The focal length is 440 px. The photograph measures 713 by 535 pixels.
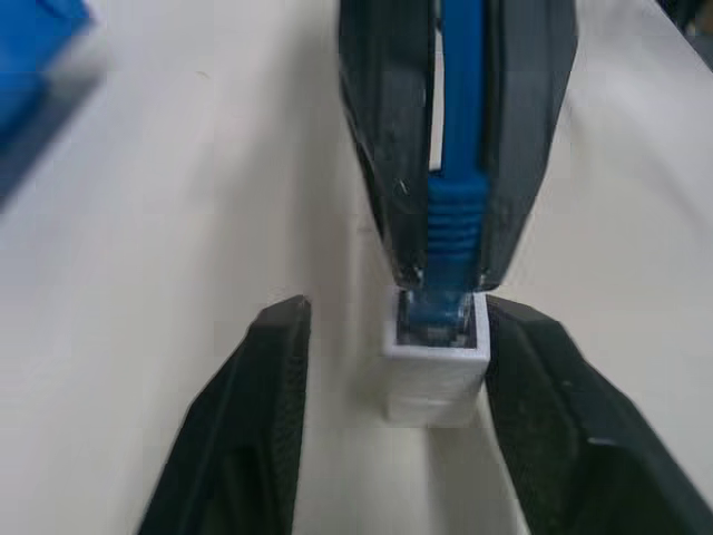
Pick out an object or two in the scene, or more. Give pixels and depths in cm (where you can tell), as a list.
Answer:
- white coupler (436, 373): 8.8 cm
- blue cable (453, 212)

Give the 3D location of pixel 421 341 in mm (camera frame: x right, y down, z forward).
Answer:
(13, 14, 88)

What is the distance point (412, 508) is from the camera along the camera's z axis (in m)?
0.093

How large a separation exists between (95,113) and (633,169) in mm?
221

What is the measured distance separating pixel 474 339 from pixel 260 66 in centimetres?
18.3

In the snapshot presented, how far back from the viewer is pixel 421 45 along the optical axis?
2.52 inches

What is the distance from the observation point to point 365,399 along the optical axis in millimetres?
107

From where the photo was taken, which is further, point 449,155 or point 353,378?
point 353,378

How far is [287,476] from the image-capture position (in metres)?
0.073

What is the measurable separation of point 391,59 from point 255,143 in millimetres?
122

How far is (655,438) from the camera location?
6.2 centimetres

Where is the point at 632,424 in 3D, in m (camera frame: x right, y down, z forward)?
(0.040, 0.022, 0.062)

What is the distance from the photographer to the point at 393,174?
0.062 metres

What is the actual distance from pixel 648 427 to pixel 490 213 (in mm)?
39

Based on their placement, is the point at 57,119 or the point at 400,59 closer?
the point at 400,59

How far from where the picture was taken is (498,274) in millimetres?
68

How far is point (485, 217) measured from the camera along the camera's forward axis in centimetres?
6.4

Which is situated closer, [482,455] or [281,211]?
[482,455]
